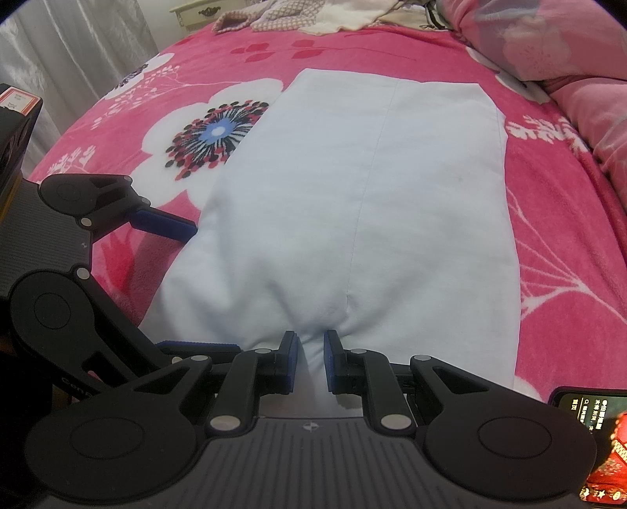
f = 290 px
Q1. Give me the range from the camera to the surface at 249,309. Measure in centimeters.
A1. 16.7 centimeters

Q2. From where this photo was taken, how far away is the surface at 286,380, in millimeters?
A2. 92 millimeters

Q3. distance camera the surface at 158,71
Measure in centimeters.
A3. 44.4 centimeters

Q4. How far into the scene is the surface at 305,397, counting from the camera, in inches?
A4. 5.5 inches

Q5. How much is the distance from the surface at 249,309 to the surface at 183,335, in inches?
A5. 1.8 inches

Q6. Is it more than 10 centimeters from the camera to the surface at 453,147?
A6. yes

